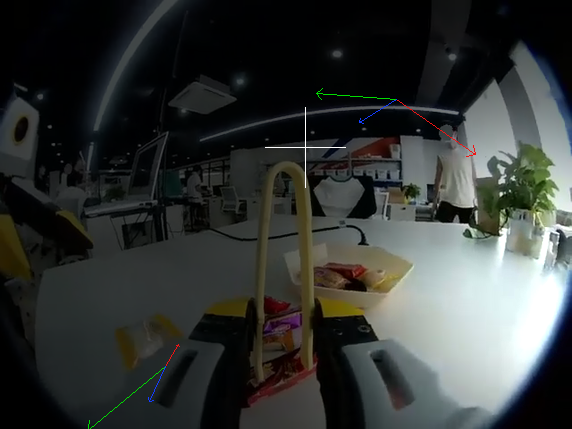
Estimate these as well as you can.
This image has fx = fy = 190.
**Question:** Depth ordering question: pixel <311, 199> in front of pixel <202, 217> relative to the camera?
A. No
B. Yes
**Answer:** B. Yes

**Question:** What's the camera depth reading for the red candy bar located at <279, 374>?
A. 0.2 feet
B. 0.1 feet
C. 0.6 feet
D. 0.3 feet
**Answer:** D. 0.3 feet

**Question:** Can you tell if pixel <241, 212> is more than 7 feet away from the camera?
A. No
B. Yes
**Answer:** B. Yes

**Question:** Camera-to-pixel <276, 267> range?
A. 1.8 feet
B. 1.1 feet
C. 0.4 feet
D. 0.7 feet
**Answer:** B. 1.1 feet

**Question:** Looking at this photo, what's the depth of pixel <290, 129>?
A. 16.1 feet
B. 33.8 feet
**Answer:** A. 16.1 feet

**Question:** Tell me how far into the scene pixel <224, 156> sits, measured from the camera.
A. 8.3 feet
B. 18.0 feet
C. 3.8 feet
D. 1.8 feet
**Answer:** B. 18.0 feet

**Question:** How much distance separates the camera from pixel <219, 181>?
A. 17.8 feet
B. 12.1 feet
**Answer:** A. 17.8 feet

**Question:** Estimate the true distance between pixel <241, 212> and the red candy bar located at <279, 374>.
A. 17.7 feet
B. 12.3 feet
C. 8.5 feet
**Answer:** B. 12.3 feet

